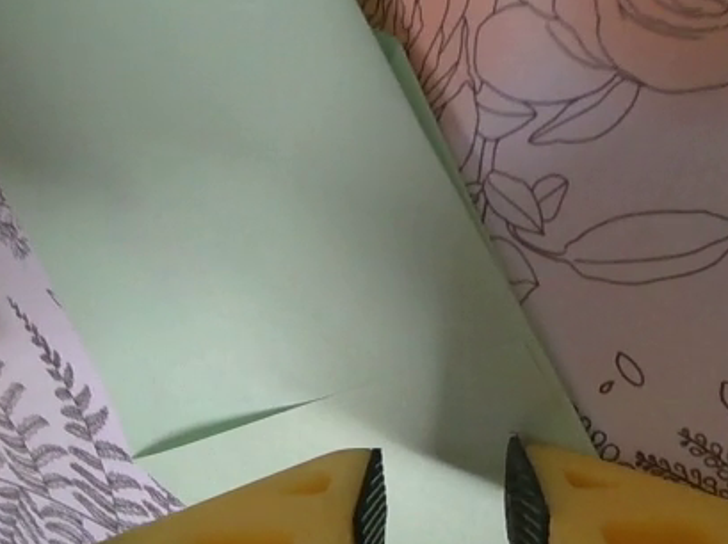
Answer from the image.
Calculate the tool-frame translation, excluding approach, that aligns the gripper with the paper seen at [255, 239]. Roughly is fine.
Move 0.03m left and 0.02m up.
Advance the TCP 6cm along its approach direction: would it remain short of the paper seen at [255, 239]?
No.
